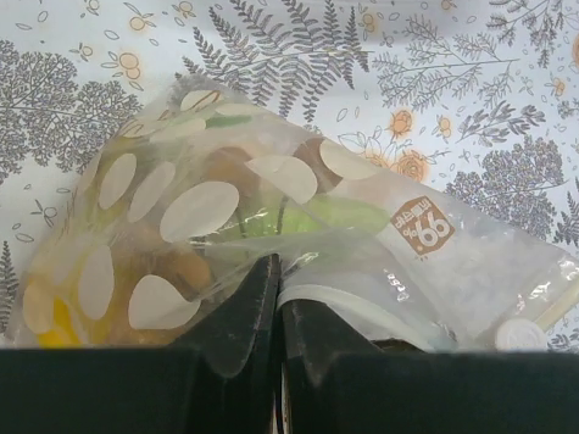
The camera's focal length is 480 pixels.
How far is pixel (3, 246) from me, looking through this camera? Roughly is fine.

I'd estimate 11 inches.

Checking: how far is pixel (154, 53) from my camera right now? Roughly is fine.

It's 12 inches away.

please estimate depth for pixel (202, 326)
Roughly is fine.

Approximately 4 inches.

What's the range from the camera to pixel (287, 111)? Roughly is fine.

That's 14 inches.

Distance of pixel (554, 22) from the lens? Roughly is fine.

18 inches from the camera.

Depth estimate for pixel (256, 16), please. Roughly is fine.

Roughly 13 inches.

Say the depth of pixel (495, 185). Roughly is fine.

Roughly 17 inches.

